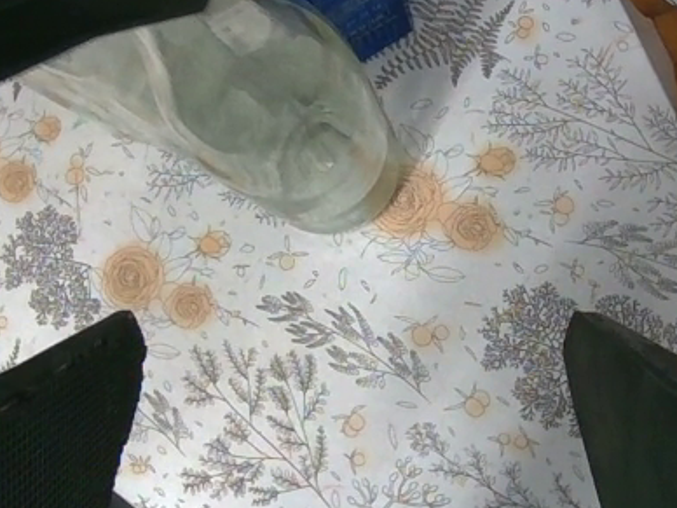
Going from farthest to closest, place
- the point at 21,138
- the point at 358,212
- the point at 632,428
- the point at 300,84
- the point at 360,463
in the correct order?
the point at 21,138 → the point at 360,463 → the point at 358,212 → the point at 300,84 → the point at 632,428

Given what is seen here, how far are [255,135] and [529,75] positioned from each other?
20.4cm

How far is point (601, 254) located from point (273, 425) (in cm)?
20.7

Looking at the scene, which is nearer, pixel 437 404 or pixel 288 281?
pixel 437 404

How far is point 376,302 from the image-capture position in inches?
16.94

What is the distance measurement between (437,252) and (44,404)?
1.106ft

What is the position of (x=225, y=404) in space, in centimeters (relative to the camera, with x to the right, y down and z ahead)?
(-6.5, 8.7, 44.2)

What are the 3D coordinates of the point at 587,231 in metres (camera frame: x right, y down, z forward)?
(0.137, -0.013, 0.410)

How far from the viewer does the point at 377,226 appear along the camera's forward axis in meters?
0.435

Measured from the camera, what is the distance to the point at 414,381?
420 mm

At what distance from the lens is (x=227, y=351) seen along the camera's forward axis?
0.446 meters

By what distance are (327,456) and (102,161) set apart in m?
0.229

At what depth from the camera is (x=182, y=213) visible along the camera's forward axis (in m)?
0.463

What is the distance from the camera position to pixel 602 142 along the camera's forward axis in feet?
1.359

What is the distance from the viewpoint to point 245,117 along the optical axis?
28.1 cm

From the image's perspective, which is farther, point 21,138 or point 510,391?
point 21,138

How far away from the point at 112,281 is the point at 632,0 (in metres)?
0.341

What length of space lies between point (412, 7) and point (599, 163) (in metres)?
0.144

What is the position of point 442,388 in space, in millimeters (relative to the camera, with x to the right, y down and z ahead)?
(58, 74, 416)

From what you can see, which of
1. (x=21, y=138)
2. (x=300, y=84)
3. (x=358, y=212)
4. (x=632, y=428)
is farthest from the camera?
(x=21, y=138)

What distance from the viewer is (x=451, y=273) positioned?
423mm

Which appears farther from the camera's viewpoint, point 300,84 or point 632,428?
point 300,84

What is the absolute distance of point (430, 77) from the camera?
0.440 meters
